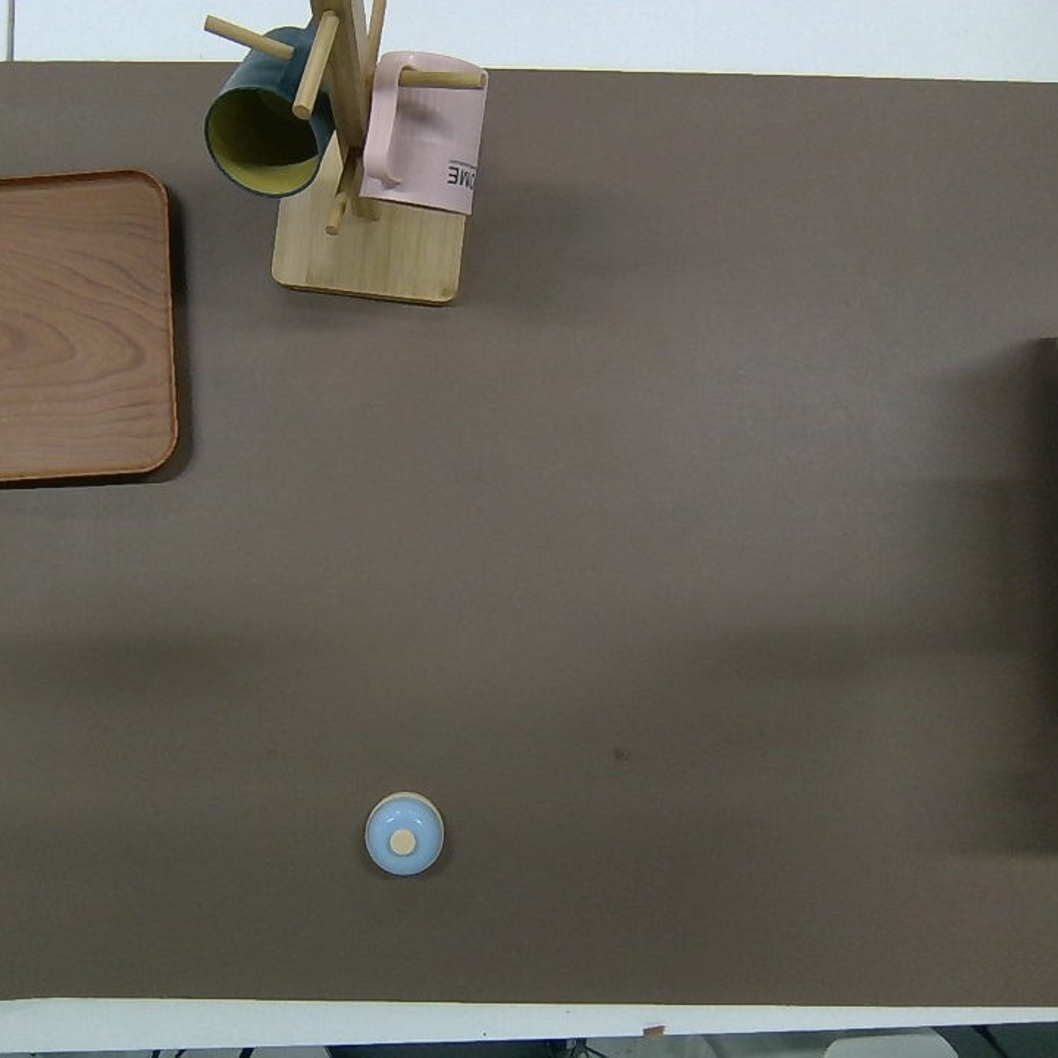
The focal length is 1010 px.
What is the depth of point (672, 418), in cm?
86.1
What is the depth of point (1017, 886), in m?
0.832
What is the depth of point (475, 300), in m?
0.876
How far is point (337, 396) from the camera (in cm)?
86.2
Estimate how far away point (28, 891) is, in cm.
81.6
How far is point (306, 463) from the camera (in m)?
0.859
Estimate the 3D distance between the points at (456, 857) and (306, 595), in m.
0.250
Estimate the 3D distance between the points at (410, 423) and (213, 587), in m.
0.216
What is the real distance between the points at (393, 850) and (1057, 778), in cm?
55.7
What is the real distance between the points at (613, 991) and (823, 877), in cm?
19.7
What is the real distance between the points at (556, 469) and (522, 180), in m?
0.258
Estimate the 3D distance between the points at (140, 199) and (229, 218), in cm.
7.8
